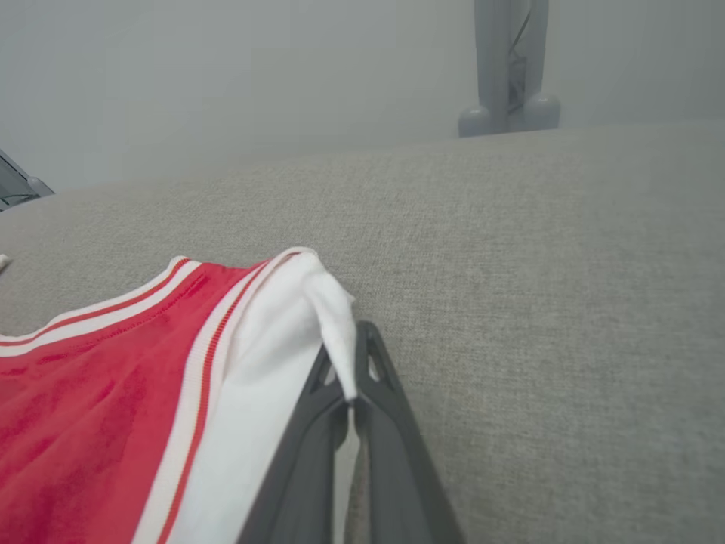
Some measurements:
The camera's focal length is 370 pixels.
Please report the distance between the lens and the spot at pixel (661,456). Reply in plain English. Close to 92 millimetres.
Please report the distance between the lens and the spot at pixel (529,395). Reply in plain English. Close to 111 millimetres.
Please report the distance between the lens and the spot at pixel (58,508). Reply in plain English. Close to 105 millimetres.
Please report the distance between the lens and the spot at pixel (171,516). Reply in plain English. Close to 99 millimetres.
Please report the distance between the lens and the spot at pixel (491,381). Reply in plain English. Close to 117 millimetres.
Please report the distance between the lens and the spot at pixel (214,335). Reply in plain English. Close to 135 millimetres.
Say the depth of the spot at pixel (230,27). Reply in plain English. That's 459 millimetres.
